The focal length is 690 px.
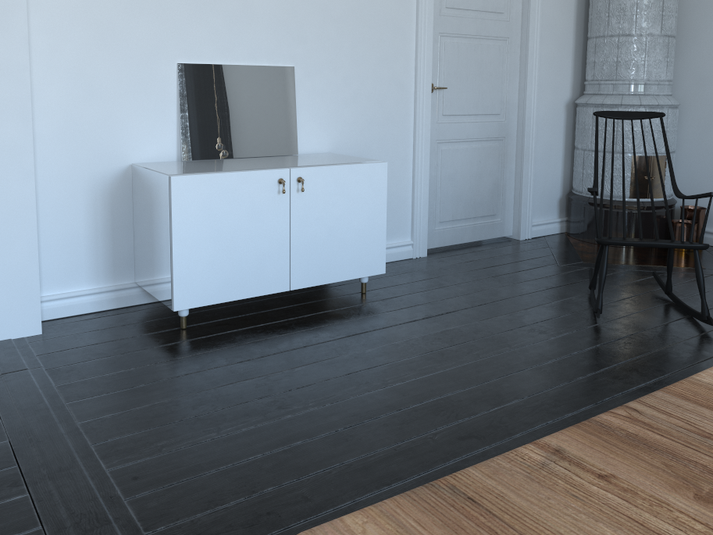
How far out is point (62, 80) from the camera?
312 centimetres

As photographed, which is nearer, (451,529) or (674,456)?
(451,529)

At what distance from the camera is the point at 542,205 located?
531cm

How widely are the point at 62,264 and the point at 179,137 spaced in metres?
0.85

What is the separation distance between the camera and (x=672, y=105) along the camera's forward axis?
15.8ft

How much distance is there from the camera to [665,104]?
477 centimetres

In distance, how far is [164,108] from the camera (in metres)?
3.43

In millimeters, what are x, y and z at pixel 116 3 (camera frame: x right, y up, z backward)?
(-1162, 1271, -3169)

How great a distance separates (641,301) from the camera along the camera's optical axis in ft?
12.4

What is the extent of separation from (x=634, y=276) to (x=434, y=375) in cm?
206

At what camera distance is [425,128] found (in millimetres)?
4429

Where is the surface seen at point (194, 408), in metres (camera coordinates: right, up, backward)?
(-0.57, -0.49, -2.49)

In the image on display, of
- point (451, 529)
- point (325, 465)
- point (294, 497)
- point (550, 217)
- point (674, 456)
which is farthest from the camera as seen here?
point (550, 217)

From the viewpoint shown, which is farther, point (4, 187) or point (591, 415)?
point (4, 187)

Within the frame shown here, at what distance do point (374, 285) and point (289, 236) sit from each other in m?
0.79

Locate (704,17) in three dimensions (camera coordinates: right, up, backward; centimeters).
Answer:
(252, 180, -485)

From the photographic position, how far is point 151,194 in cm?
319

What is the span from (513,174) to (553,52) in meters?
0.96

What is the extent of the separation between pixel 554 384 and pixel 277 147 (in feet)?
6.41

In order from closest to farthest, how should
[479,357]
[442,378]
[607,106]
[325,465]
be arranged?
1. [325,465]
2. [442,378]
3. [479,357]
4. [607,106]

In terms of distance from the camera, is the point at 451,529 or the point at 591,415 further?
the point at 591,415

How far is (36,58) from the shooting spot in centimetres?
303

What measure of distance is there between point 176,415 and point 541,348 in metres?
1.58
